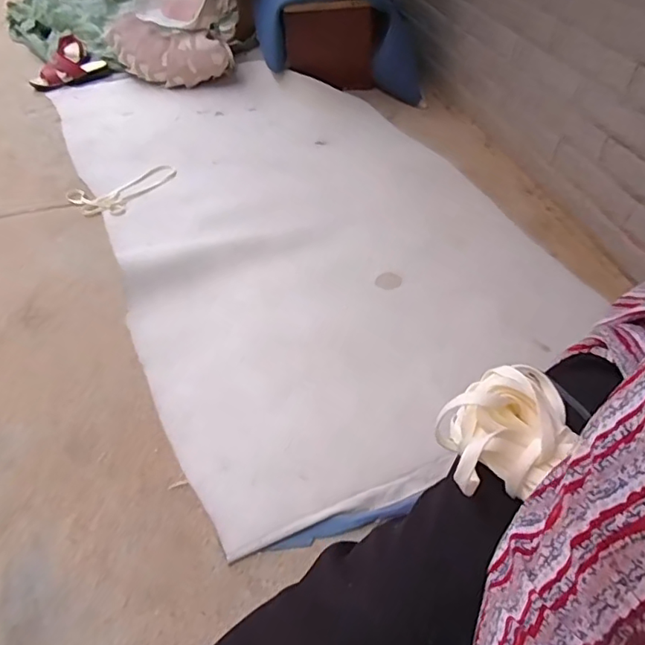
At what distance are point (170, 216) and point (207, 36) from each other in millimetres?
812

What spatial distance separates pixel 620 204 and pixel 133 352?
0.93 metres

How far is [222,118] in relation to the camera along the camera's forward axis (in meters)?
1.53

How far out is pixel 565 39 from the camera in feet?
3.45

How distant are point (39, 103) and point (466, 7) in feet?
4.37

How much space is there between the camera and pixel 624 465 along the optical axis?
0.17 m

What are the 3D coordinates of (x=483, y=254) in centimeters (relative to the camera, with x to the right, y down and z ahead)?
(33.5, -14.2, 108.0)

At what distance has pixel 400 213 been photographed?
3.849ft

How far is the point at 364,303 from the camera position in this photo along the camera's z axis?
97.9 cm

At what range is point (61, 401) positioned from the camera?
84.1 centimetres

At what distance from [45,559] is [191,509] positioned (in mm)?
178

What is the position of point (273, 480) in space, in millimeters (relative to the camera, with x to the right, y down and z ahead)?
(-66, 213, 729)

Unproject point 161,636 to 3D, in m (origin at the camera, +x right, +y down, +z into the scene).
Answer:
(-0.181, 0.352, 0.624)

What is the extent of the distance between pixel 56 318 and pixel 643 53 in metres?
1.12

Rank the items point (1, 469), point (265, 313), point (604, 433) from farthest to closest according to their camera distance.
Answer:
point (265, 313) > point (1, 469) > point (604, 433)

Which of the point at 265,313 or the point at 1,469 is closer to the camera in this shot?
the point at 1,469

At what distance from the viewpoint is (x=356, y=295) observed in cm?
99.2

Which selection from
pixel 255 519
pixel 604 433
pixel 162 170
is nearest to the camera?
pixel 604 433

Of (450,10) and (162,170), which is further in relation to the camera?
(450,10)

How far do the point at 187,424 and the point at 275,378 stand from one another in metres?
0.15

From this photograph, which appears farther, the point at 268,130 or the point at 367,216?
the point at 268,130

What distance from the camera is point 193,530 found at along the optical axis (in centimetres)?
69.4

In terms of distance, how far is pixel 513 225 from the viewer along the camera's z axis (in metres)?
1.13
